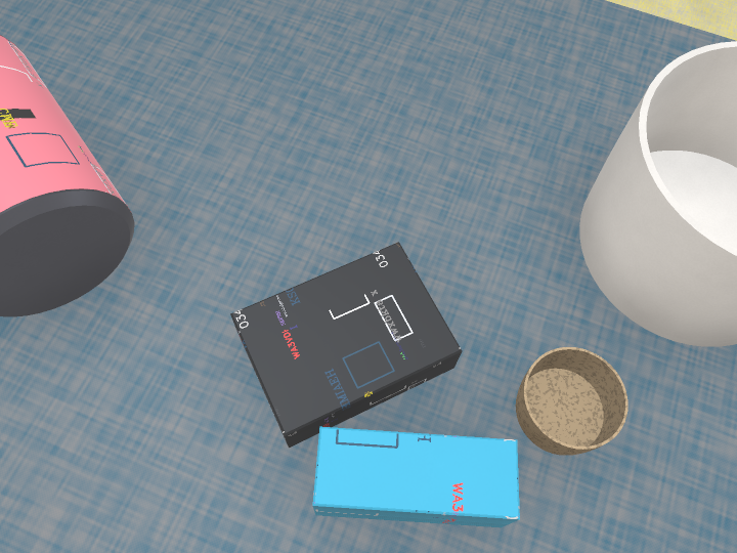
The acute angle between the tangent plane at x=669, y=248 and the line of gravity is 0 degrees.
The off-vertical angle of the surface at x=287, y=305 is 90 degrees.
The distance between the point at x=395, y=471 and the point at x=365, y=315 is 0.066 meters.
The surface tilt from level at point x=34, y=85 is 62 degrees.
